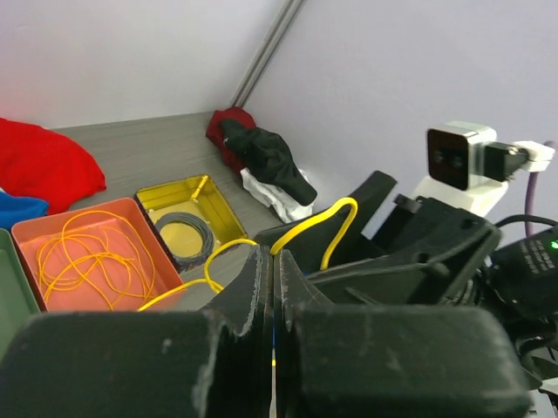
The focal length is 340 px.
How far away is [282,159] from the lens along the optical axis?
0.76 meters

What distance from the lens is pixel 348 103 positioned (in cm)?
77.2

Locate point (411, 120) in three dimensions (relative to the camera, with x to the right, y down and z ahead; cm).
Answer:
(26.7, -18.4, 69.5)

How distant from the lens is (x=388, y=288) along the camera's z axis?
7.73 inches

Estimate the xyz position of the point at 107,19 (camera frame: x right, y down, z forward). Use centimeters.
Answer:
(-28.4, -31.6, 55.9)

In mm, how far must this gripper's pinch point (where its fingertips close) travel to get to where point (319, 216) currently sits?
100

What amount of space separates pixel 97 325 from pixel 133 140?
0.80 m

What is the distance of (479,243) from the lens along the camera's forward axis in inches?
7.48

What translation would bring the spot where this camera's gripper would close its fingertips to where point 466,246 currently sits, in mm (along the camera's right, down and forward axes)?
(107, 2, 39)

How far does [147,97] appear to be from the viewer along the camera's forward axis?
29.87 inches

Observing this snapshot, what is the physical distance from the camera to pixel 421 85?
26.11 inches

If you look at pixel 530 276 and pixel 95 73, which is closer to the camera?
pixel 530 276

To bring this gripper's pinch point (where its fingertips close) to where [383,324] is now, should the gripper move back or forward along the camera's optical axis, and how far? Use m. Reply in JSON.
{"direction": "back", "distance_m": 0.116}

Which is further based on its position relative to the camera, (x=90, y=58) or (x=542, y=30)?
(x=90, y=58)

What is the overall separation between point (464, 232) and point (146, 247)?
551 millimetres

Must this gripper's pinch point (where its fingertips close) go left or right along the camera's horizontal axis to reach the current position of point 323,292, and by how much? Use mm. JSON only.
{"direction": "right", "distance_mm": 27}

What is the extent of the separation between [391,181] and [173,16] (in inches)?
22.60

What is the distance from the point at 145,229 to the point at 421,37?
2.040 ft

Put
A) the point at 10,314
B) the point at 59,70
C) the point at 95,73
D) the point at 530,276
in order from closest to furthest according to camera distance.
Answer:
the point at 530,276
the point at 10,314
the point at 59,70
the point at 95,73

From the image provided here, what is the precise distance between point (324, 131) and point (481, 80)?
34.2 cm

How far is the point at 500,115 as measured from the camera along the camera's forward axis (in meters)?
0.60

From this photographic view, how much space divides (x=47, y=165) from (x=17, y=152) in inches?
1.73

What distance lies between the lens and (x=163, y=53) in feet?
2.25

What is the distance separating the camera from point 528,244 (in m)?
0.24

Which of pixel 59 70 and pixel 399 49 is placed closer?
pixel 59 70

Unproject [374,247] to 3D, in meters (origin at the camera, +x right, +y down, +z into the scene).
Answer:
(0.071, 0.028, 0.257)

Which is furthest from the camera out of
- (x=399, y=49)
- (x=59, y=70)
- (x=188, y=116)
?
(x=188, y=116)
